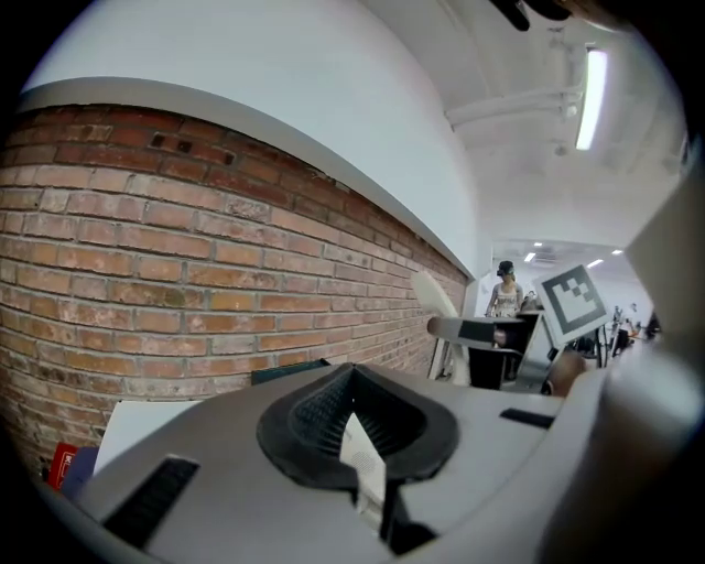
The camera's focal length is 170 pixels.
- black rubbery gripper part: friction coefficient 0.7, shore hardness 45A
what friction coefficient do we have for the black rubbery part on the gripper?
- 0.7
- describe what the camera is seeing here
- A fisheye view past a grey gripper with a black rubbery cup-shaped part, with a brick wall on the left and a white-ceilinged room on the right where someone in a headset stands.
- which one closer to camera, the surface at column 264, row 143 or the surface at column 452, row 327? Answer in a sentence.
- The surface at column 452, row 327 is closer to the camera.
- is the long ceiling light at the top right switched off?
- No, it's lit.
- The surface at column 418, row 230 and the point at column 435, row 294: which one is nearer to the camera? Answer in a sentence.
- That would be the point at column 435, row 294.
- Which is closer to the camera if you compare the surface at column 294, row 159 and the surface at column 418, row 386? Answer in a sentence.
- The surface at column 418, row 386 is nearer.
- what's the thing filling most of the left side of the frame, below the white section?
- It's a wall of reddish-brown bricks.
